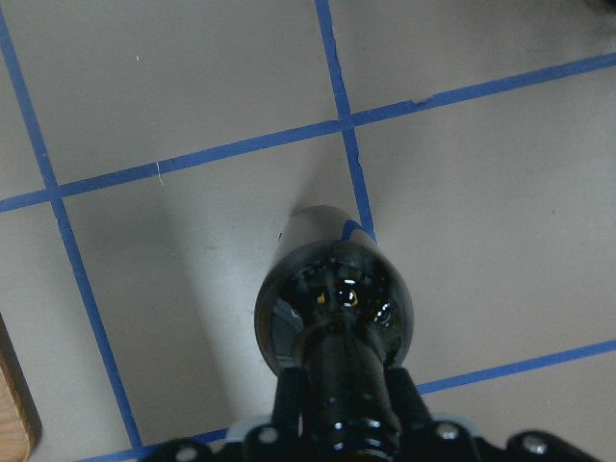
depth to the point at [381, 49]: 13.5 inches
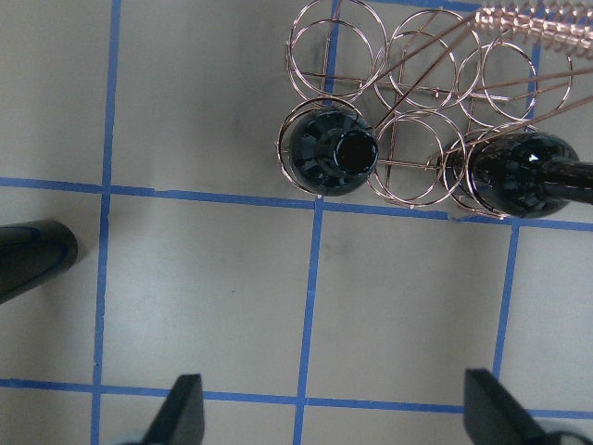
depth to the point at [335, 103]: 19.2 inches
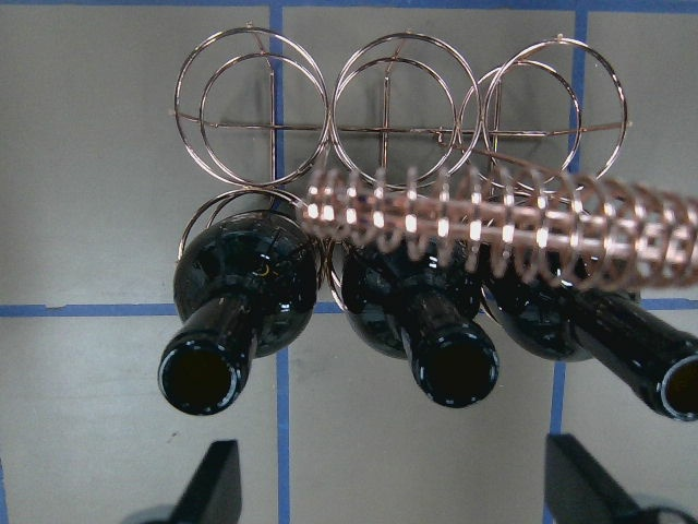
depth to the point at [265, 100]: 15.4 inches
